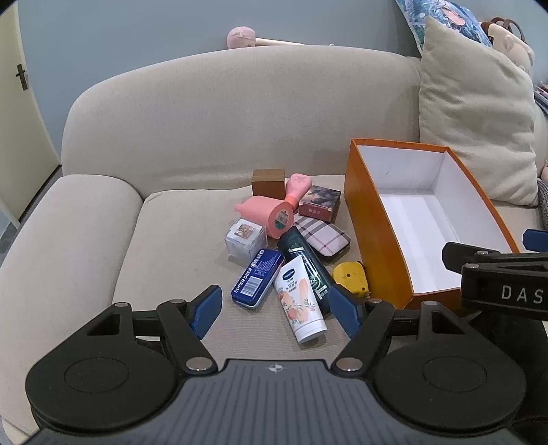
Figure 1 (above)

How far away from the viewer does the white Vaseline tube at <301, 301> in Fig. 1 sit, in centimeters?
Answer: about 31.0 cm
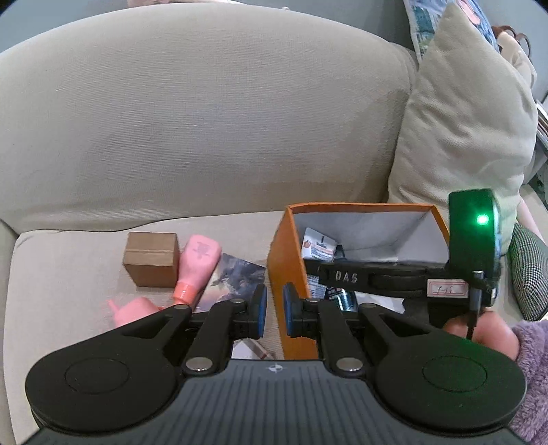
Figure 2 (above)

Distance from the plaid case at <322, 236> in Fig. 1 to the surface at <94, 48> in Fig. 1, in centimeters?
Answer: about 98.6 cm
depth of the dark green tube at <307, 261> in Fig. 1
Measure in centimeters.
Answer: about 34.6 cm
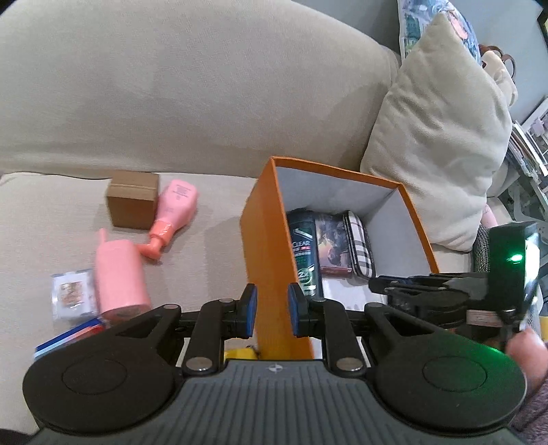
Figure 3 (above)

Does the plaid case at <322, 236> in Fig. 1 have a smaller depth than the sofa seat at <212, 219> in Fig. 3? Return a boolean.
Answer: false
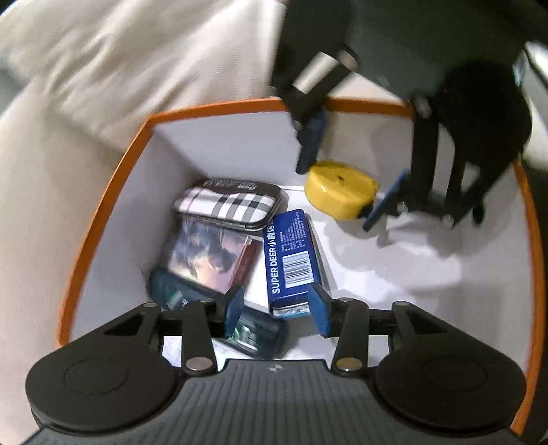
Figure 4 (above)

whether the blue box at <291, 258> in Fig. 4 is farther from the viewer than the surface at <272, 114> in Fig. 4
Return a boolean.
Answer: true
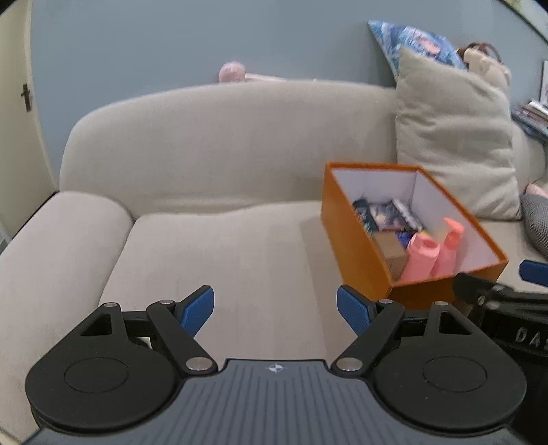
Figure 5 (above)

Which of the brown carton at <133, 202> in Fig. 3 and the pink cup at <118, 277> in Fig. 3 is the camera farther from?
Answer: the brown carton
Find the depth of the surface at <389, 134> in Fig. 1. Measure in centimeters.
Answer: about 50.3 cm
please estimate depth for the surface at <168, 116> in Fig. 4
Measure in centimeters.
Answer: about 19.7 cm
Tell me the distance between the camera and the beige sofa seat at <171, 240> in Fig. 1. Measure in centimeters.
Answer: about 41.4 cm
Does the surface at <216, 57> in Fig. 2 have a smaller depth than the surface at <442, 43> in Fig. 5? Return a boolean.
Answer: true
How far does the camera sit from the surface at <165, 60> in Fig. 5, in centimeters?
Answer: about 65.8 cm
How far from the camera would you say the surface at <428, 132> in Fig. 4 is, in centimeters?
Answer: about 10.0 cm
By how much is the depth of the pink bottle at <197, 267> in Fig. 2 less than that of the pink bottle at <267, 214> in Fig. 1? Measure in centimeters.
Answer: 10.2 cm
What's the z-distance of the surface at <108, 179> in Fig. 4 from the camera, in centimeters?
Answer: about 28.5 cm
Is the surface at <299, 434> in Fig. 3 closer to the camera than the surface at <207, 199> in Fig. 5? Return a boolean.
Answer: true
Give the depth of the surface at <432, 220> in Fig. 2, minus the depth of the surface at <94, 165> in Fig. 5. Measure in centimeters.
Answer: -22.3 cm
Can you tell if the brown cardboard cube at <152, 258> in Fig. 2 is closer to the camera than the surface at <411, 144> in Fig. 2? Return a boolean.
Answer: true
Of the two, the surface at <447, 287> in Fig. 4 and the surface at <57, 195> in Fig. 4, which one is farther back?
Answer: the surface at <57, 195> in Fig. 4
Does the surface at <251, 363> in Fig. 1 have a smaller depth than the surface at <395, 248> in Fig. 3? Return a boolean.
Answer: true
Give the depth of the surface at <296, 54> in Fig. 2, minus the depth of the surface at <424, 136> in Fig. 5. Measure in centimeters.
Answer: -20.5 cm
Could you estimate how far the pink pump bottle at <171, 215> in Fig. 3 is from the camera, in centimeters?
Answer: about 26.4 cm
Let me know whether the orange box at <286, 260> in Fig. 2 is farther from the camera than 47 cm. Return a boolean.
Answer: false
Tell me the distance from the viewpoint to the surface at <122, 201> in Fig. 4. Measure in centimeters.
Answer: about 19.7 cm
